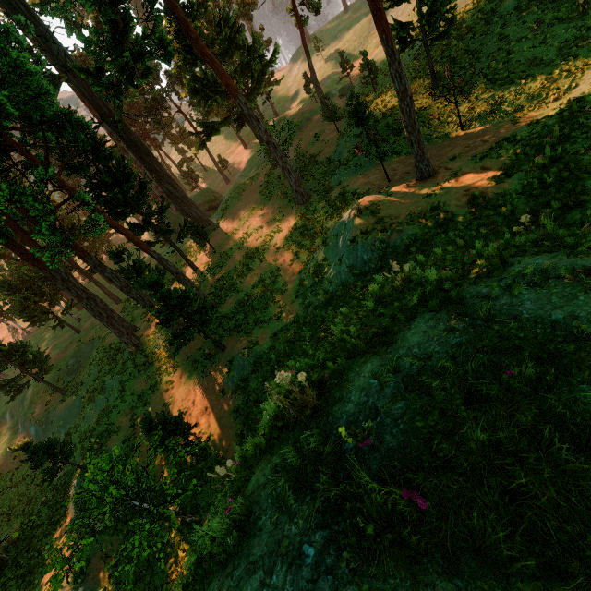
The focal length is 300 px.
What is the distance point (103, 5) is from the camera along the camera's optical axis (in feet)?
51.2

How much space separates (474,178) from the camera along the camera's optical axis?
39.9 ft

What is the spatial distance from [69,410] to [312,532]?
30.1 meters

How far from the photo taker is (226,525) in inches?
120

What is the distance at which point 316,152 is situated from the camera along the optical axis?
2941 cm

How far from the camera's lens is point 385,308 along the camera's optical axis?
6.05 metres

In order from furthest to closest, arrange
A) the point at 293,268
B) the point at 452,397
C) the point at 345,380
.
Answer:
the point at 293,268 → the point at 345,380 → the point at 452,397

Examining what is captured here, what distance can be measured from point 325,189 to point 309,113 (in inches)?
766

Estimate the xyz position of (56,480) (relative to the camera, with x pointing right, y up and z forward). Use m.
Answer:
(-16.22, -12.58, 20.08)

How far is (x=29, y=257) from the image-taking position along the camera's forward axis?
16.8 metres

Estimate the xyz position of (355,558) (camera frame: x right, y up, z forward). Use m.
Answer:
(0.44, -1.92, 2.16)

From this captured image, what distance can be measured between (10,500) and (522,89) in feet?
145

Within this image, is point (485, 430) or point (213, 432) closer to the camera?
point (485, 430)

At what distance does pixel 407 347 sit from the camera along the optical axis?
3971 millimetres

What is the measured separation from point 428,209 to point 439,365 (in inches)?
425

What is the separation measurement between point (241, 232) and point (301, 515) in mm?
27153

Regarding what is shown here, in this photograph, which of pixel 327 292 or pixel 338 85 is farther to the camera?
pixel 338 85

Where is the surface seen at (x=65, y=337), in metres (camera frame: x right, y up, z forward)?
(-28.63, -5.22, 36.72)

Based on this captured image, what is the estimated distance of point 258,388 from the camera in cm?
1384

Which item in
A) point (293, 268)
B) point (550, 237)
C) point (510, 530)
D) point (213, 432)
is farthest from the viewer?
point (293, 268)

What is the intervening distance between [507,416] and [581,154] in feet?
36.6

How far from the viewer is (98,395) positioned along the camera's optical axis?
23188 millimetres

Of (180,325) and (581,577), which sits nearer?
(581,577)
